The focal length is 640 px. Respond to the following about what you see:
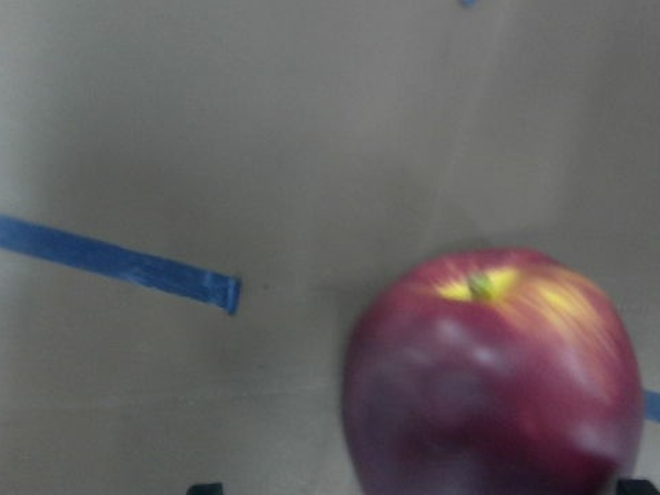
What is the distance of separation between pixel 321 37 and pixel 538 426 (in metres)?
0.122

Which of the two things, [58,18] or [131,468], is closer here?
[58,18]

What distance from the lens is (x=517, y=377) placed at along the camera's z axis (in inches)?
6.57

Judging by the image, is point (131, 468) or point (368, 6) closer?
point (368, 6)

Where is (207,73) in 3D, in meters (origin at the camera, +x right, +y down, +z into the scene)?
(-0.034, -0.049, 0.183)

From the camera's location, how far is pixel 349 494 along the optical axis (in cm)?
21.2

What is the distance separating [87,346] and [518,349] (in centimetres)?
12.8

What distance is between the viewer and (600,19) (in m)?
0.183

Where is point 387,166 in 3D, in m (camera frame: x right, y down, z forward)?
(0.017, -0.024, 0.190)

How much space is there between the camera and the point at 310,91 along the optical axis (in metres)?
0.185

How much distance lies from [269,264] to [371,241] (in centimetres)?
3.2

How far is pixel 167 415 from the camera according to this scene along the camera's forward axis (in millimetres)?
204

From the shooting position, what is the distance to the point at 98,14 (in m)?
0.179

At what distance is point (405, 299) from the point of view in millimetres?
188

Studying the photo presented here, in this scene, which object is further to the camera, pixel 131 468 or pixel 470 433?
pixel 131 468

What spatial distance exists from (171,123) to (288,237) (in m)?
0.047

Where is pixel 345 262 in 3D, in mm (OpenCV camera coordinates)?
(5, 5, 195)

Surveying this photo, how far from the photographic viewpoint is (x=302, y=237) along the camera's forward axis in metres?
0.194

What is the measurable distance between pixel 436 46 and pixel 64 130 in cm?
10.8

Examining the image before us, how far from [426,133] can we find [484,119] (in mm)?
18

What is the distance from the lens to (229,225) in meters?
0.192
